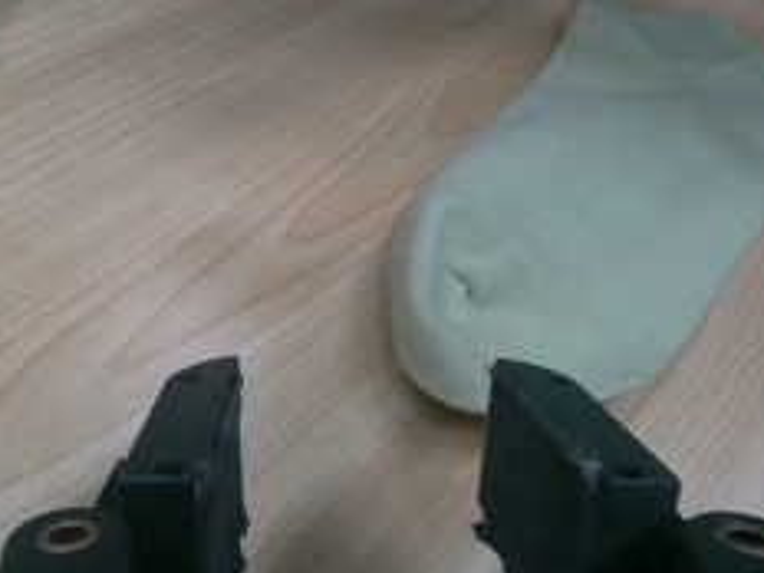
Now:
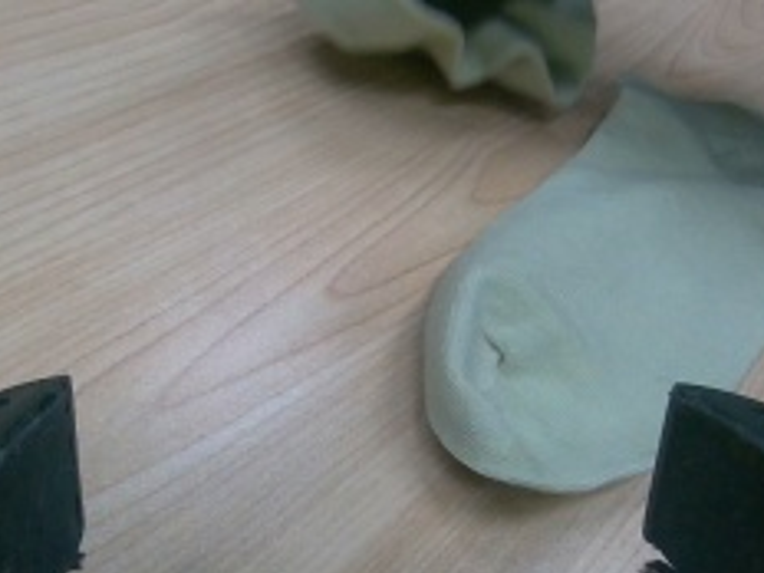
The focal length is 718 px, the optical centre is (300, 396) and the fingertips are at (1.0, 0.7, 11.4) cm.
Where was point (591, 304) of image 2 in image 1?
[558, 228]
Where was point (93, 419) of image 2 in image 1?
[51, 385]
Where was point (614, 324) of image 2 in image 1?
[583, 247]
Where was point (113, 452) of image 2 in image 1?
[72, 417]
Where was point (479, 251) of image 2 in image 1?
[440, 184]
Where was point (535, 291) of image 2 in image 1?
[500, 219]
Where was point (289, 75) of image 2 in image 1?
[231, 18]
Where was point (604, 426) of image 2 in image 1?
[578, 350]
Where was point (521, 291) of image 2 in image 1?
[486, 220]
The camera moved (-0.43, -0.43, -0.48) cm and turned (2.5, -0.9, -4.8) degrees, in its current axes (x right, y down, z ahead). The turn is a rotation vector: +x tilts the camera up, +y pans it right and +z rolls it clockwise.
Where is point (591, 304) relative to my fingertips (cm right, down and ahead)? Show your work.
Match in image 1: (558, 228)
Lens distortion: small
Corrected for the turn = (558, 228) rotated by (-2.5, 0.9, 4.8) degrees = (580, 282)
Disparity in y = 282 - 304 = -22 px
Pixels from centre = 282 - 396 = -114 px
Depth = (focal length · move down - pixels from centre · move ahead) / disparity = (718 · (-0.43) - (-114) · (-0.48)) / (-22) = (-308.74 - 54.72) / (-22) = -363.46 / (-22) = 16.5 cm
Right of the camera = (x - centre x) · depth / focal length = (591 - 300) · 16.5 / 718 = 6.7 cm
Down from the camera = (y - centre y) · depth / focal length = (304 - 396) · 16.5 / 718 = -2.1 cm
From the fingertips = (right, down, depth) - fingertips = (6.7, -2.1, 16.5) - (1.0, 0.7, 11.4) = (5.7, -2.8, 5.1) cm
Would closing now pinch that exact spot? no
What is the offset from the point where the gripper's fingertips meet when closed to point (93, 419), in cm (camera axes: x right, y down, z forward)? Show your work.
Match in image 1: (51, 385)
Lens distortion: small
Corrected for the turn = (51, 385) rotated by (-2.5, 0.9, 4.8) degrees = (64, 396)
Disparity in x = 64 - 93 = -29 px
Pixels from centre = 64 - 300 = -236 px
Depth = (focal length · move right - pixels from centre · move ahead) / disparity = (718 · (-0.43) - (-236) · (-0.48)) / (-29) = (-308.74 - 113.28) / (-29) = -422.02 / (-29) = 14.6 cm
Right of the camera = (x - centre x) · depth / focal length = (93 - 300) · 14.6 / 718 = -4.2 cm
Down from the camera = (y - centre y) · depth / focal length = (419 - 396) · 14.6 / 718 = 0.5 cm
From the fingertips = (right, down, depth) - fingertips = (-4.2, 0.5, 14.6) - (1.0, 0.7, 11.4) = (-5.2, -0.2, 3.2) cm
Would closing now pinch that exact spot? no
